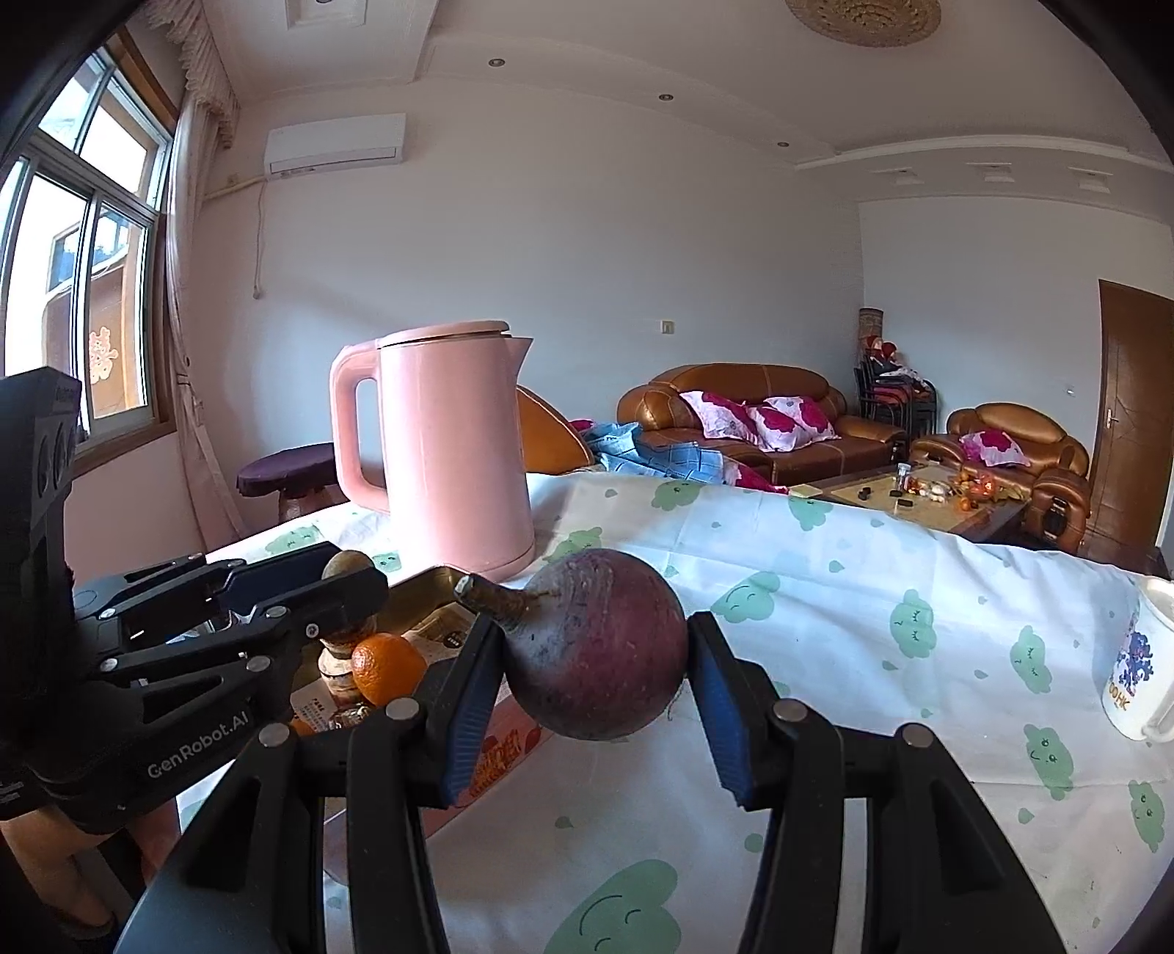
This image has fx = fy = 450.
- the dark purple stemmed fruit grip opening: 4.4 cm.
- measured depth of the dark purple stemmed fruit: 9.4 cm.
